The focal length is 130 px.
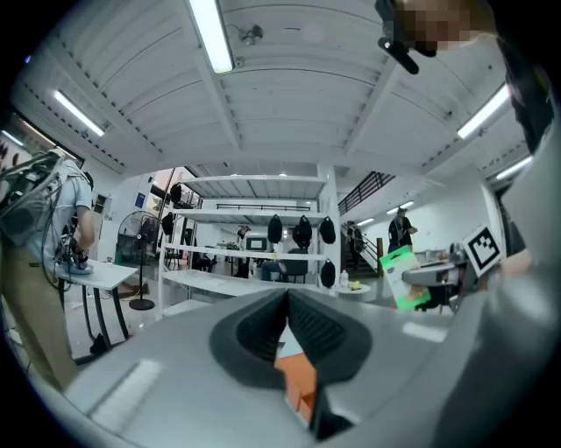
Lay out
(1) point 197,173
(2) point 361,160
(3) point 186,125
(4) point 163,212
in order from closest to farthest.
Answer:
1. (3) point 186,125
2. (2) point 361,160
3. (4) point 163,212
4. (1) point 197,173

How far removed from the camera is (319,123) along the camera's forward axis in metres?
1.727

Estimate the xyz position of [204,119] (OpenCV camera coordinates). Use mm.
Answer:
(-1245, -1627, 1565)

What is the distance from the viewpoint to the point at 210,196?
2.001 m

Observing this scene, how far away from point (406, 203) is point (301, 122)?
4431 millimetres

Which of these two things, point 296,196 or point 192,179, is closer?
point 192,179

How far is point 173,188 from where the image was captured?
1.365 meters

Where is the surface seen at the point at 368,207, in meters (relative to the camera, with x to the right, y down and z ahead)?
(3.529, -0.628, 4.954)

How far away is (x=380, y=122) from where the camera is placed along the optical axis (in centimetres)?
146.1

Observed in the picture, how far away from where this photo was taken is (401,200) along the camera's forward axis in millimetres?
3834

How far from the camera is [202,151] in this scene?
2180 millimetres

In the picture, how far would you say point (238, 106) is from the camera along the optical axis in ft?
4.723

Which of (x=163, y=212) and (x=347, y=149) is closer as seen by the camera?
(x=347, y=149)

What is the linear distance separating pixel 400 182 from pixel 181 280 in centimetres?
517.1

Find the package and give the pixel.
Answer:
[396, 278]

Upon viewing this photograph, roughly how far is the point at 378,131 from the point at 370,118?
0.562 meters

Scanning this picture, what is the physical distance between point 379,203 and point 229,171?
23.384 feet

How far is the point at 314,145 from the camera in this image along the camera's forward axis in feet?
7.106
